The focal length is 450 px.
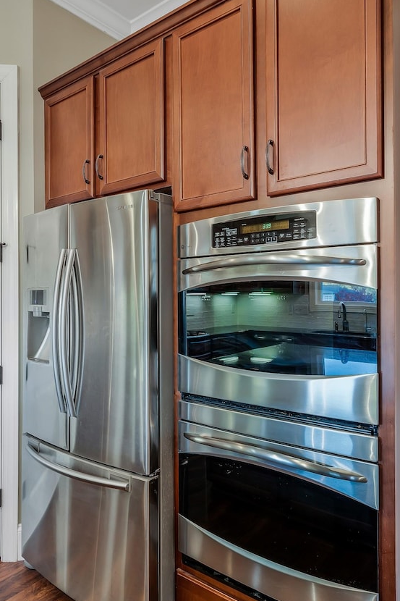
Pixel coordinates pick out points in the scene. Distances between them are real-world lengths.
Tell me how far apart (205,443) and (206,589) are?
566mm

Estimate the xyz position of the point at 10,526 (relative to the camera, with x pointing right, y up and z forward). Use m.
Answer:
(-1.00, -1.19, 2.36)

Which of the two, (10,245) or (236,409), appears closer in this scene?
(236,409)

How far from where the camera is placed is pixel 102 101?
2089 millimetres

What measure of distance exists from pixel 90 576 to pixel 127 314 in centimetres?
110

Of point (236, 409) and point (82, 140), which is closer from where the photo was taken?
point (236, 409)

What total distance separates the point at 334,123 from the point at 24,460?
203cm

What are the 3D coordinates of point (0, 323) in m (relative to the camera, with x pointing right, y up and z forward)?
(-1.06, -0.12, 2.39)

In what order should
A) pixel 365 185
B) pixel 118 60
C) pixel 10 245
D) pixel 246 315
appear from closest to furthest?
pixel 365 185, pixel 246 315, pixel 118 60, pixel 10 245

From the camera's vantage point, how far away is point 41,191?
96.5 inches

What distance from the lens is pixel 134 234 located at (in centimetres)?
172

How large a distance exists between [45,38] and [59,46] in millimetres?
87

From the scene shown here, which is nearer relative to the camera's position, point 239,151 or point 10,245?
point 239,151

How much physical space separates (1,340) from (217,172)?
1.50 metres

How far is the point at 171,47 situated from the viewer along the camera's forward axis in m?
1.83

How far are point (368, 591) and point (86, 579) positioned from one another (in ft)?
3.80

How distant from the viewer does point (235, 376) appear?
1587 mm

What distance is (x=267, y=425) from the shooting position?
4.95 feet

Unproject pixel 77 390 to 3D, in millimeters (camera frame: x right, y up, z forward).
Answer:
(-516, -380, 1895)

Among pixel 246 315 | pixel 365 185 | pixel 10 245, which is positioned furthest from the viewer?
pixel 10 245

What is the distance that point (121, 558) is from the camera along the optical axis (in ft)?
5.76

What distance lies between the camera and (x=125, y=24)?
9.19 feet

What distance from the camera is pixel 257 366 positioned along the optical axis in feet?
5.07
